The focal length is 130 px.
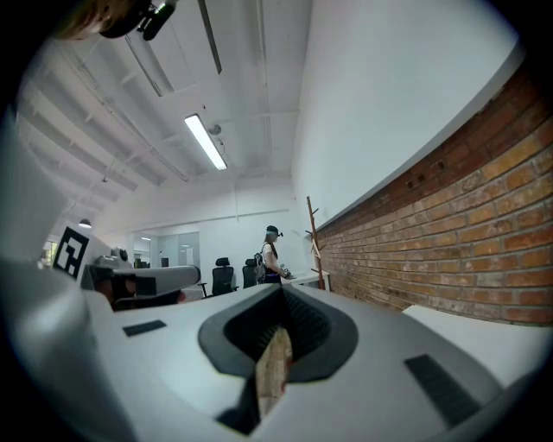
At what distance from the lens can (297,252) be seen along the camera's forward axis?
109.25 inches

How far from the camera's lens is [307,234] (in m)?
2.476

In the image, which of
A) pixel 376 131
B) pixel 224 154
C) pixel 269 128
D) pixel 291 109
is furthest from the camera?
pixel 224 154

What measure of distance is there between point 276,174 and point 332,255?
2.497 metres

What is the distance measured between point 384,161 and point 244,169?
3.219 metres

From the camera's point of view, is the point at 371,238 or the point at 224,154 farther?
the point at 224,154

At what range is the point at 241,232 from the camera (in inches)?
113.66

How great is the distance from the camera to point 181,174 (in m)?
2.891

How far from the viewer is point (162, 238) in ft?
9.494

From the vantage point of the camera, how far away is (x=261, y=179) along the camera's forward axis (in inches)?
128.54

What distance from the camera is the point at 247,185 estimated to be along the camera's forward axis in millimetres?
3208

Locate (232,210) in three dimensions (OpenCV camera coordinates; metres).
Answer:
(-1.162, -0.230, 3.027)

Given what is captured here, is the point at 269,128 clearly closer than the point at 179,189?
Yes

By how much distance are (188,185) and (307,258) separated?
3702 millimetres

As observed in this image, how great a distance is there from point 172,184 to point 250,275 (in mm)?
3546

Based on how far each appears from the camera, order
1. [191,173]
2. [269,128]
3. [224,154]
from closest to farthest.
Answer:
[269,128] → [224,154] → [191,173]

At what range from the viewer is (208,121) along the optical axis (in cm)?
168.9

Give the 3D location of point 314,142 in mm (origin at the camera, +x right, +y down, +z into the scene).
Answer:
(380, -873, 1311)

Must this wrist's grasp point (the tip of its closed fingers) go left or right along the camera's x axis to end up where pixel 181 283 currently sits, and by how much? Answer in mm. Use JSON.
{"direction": "left", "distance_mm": 103}

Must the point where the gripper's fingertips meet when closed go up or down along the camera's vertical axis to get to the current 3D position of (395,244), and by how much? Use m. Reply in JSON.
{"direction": "down", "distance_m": 0.095}

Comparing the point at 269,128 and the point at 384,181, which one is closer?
the point at 384,181

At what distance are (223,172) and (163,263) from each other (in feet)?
9.651

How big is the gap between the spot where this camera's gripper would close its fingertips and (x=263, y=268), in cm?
183.4

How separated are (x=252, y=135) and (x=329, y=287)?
2916 millimetres

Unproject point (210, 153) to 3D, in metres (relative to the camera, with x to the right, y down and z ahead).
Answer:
(-1.273, -1.201, 2.032)

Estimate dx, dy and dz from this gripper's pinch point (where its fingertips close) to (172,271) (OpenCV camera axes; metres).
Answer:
(-0.108, 0.002, 0.002)

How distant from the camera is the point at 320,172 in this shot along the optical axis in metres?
1.342
